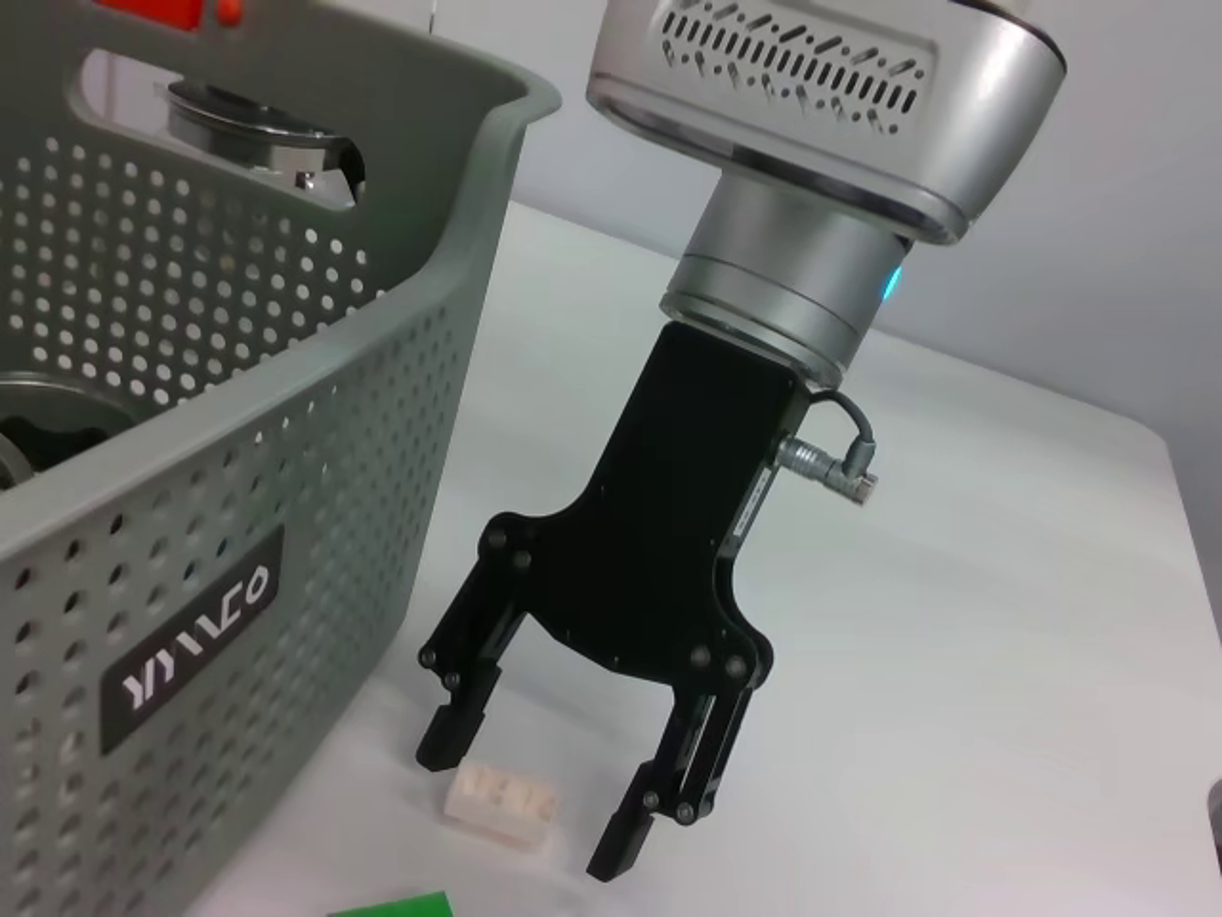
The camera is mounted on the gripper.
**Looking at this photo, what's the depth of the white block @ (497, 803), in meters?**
Roughly 0.350 m from the viewpoint.

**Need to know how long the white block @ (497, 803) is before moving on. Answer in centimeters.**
close to 3.2 cm

